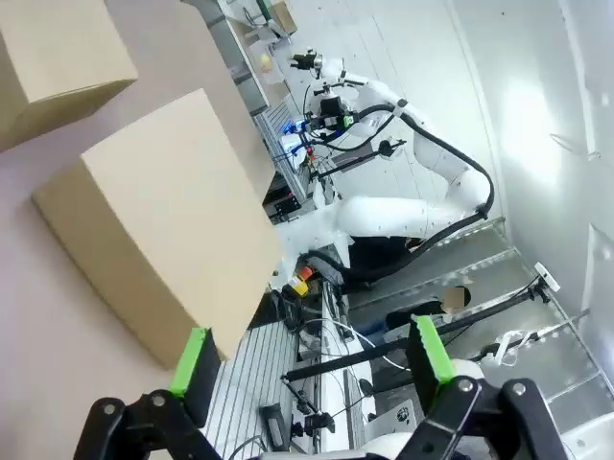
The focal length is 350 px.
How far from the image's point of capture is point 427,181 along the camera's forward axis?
3.84 m

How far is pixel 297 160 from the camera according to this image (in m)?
2.28

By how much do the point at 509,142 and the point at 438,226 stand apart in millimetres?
3272

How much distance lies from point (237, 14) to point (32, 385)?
2044 millimetres

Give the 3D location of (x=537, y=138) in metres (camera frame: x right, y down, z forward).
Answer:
(2.260, -0.947, 2.790)

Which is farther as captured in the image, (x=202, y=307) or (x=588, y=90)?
(x=588, y=90)

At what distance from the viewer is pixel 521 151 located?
3.19 m

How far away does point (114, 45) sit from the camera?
29.3 cm

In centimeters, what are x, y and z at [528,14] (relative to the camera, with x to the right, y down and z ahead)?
(190.8, -190.1, 211.7)

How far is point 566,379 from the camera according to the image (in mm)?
2217

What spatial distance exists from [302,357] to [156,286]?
89.5 cm

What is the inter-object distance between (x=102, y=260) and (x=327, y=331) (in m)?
0.95

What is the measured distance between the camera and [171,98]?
21.96 inches

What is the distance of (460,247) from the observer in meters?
4.03

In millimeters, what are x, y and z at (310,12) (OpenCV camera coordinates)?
(37, -2327, 3129)

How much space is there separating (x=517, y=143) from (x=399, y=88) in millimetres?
1436

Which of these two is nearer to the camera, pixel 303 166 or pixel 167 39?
pixel 167 39

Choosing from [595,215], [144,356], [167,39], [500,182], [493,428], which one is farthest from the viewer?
[500,182]

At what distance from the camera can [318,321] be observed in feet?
4.13

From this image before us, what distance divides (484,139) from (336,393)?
3752 millimetres

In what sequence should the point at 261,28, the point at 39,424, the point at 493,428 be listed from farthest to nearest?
the point at 261,28 > the point at 39,424 > the point at 493,428

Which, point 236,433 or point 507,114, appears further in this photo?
point 507,114

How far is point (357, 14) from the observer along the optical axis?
312.9 centimetres
